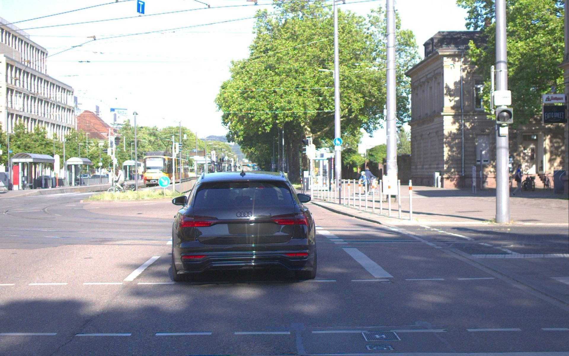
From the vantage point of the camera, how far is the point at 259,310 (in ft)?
35.1

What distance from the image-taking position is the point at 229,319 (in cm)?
1018

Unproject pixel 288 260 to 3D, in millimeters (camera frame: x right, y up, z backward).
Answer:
(74, -1014, -12131)

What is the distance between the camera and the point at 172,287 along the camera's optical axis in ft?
42.2

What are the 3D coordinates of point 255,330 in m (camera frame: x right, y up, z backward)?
(-0.25, -1.45, -9.50)

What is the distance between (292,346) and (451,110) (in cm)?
6552

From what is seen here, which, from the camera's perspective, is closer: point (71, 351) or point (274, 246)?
point (71, 351)

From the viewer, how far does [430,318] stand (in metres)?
10.2

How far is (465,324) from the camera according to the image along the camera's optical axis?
9740mm

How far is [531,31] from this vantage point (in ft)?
204

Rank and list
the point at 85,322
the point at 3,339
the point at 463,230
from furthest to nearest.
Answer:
the point at 463,230 > the point at 85,322 > the point at 3,339

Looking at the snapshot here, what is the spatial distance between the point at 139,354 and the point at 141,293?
3939 millimetres

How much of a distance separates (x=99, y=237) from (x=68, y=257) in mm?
5150

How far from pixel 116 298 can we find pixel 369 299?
291 cm

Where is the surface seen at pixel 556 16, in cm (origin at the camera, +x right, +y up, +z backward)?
(1665, 952, -6181)

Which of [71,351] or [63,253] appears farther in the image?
[63,253]

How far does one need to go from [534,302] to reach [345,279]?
2980 millimetres

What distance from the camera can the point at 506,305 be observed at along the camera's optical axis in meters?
10.9

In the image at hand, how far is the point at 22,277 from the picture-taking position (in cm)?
1409

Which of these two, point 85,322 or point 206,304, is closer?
point 85,322

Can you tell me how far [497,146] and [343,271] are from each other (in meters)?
60.7

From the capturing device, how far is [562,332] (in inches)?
362

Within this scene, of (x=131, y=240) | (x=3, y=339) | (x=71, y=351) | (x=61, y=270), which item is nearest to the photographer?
(x=71, y=351)
